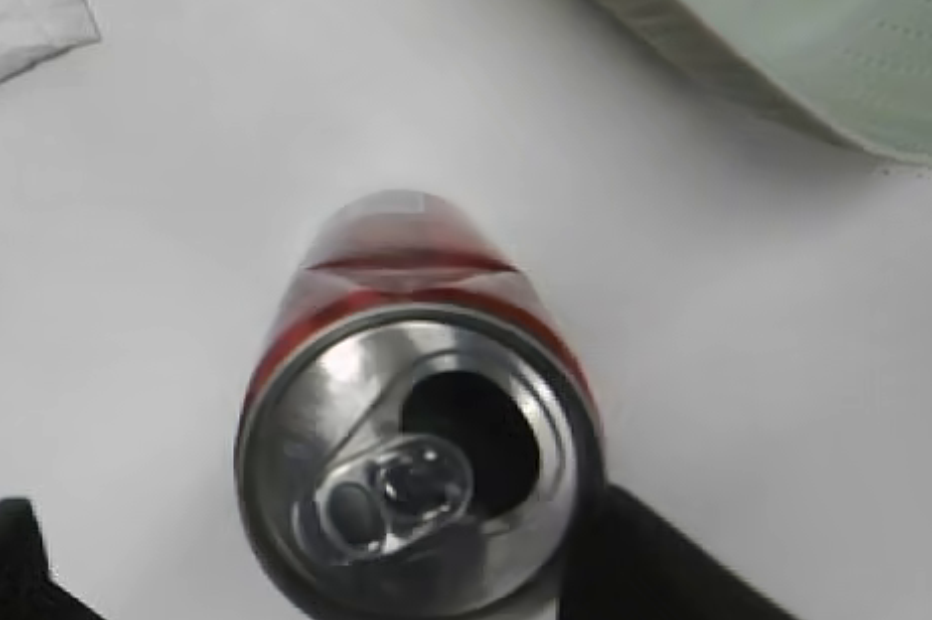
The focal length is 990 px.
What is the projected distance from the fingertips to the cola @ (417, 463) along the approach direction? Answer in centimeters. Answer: 1.6
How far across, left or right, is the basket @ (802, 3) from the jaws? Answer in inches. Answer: right by 4.9
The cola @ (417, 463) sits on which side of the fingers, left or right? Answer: right
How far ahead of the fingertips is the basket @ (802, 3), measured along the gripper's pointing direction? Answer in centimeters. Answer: 15.9
